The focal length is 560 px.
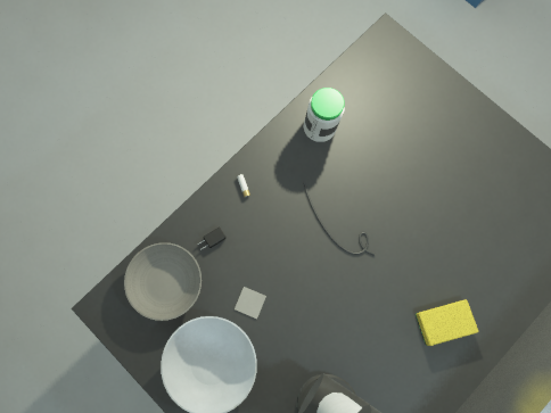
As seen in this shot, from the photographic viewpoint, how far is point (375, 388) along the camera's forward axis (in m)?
1.15

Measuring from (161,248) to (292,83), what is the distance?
100.6cm

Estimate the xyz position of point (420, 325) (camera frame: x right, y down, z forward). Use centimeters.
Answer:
(29.8, 24.6, 117.2)

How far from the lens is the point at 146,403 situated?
1690 millimetres

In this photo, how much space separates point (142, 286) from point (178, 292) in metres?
0.08

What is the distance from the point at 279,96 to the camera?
6.433 ft

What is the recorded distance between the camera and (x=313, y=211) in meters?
1.23

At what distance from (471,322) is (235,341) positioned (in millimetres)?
483

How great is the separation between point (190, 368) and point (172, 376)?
1.75 inches

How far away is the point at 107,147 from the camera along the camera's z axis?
1.88m

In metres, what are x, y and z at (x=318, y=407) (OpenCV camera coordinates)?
(0.075, 0.356, 0.995)

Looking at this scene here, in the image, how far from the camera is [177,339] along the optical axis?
1.12 meters

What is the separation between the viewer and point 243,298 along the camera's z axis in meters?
1.18

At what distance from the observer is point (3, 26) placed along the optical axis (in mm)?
1976

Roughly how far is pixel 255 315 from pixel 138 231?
0.78 meters

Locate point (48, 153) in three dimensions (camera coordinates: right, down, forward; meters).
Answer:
(-0.779, -0.183, 1.868)

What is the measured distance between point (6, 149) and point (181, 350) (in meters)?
1.15

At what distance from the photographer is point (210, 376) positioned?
1.13 m
